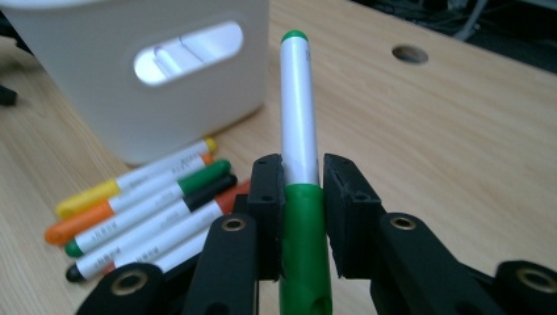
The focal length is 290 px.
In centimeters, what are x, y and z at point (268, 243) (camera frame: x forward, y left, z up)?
(7.7, 0.3, -2.3)

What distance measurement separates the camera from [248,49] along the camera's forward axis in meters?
0.238

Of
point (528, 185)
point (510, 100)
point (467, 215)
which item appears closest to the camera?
point (467, 215)

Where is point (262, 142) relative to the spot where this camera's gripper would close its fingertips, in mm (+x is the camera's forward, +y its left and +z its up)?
(173, 25, 21)

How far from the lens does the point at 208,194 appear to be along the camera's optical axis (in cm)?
23.0

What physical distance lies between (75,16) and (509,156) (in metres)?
0.367

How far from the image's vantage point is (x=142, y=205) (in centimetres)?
22.1

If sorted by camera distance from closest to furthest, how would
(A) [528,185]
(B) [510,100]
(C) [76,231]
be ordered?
(C) [76,231] → (A) [528,185] → (B) [510,100]

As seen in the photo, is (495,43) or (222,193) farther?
(495,43)

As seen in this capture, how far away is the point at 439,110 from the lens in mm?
321

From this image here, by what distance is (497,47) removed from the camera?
1.644 meters

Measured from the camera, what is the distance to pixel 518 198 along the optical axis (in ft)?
0.823

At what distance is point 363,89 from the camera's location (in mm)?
341

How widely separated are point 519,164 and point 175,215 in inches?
12.59

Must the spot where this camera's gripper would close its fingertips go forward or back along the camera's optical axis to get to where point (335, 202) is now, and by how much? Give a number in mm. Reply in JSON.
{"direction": "back", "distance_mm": 28}

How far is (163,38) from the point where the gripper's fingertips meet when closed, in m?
0.137

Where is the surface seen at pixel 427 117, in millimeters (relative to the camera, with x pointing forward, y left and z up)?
(314, -165, 44)

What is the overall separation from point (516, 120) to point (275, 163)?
34.5 cm

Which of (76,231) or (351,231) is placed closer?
(351,231)

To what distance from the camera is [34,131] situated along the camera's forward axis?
11.40 inches

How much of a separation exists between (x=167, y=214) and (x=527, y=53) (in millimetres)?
2150

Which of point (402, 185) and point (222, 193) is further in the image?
point (402, 185)

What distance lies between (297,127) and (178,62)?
290 mm

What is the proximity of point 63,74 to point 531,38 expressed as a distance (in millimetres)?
2302

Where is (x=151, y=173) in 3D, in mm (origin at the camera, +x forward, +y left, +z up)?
(242, 107, -14)

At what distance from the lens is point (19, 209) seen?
23.4cm

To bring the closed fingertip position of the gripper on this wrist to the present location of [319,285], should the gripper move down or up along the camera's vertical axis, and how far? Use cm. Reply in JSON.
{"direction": "down", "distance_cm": 2.9}
